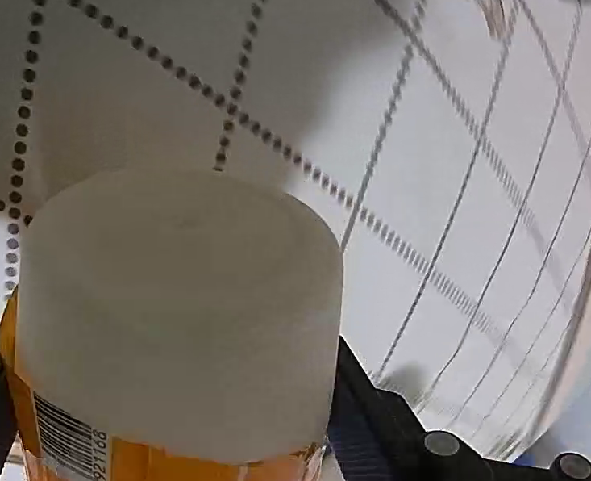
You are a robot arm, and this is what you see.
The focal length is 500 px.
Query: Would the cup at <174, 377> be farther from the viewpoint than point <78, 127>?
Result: no
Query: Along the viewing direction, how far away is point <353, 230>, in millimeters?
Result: 161 millimeters
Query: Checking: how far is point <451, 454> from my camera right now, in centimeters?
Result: 7.9 centimeters
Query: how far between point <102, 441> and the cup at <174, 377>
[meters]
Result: 0.018 meters
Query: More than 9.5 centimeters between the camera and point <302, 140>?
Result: yes
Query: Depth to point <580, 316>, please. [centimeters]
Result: 34.2 centimeters
